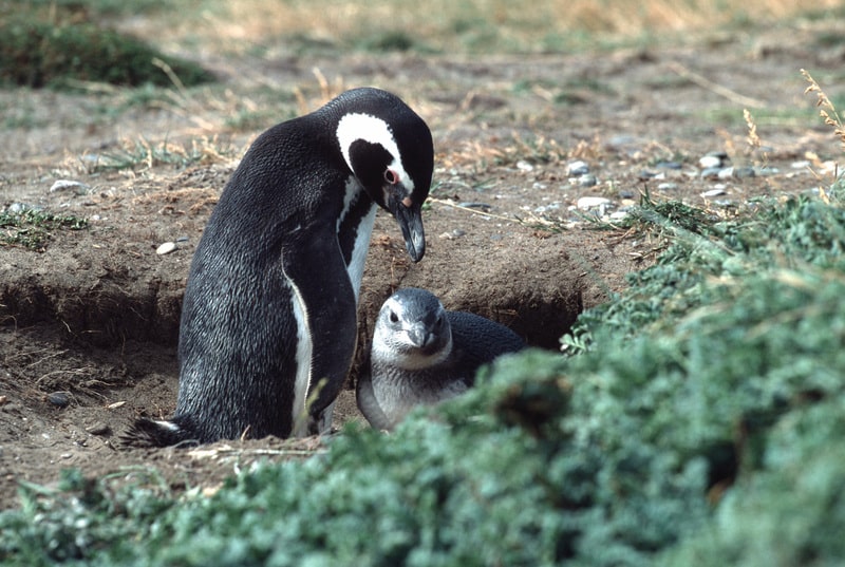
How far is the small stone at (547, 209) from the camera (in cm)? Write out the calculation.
Opposite edges: (534, 211), (560, 205)
Physical span ≈ 14.2 cm
Span in pixels = √((560 − 534)² + (211 − 205)²) = 27 px
Focal length ≈ 2080 px
Distance = focal length × physical span ÷ span in pixels = 2080 × 14.2 ÷ 27 = 1093.9 cm
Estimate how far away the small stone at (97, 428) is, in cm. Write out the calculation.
Opposite edges: (85, 428), (110, 429)
Physical span ≈ 10.4 cm
Span in pixels = √((110 − 85)² + (429 − 428)²) = 25 px
Distance = focal length × physical span ÷ span in pixels = 2080 × 10.4 ÷ 25 = 865.3 cm
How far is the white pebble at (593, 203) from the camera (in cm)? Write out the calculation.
Opposite edges: (575, 203), (610, 203)
Physical span ≈ 18.1 cm
Span in pixels = 610 − 575 = 35 px
Distance = focal length × physical span ÷ span in pixels = 2080 × 18.1 ÷ 35 = 1075.7 cm
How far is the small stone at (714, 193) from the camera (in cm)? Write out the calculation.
Opposite edges: (699, 195), (726, 190)
Physical span ≈ 14.3 cm
Span in pixels = √((726 − 699)² + (195 − 190)²) = 27 px
Distance = focal length × physical span ÷ span in pixels = 2080 × 14.3 ÷ 27 = 1101.6 cm
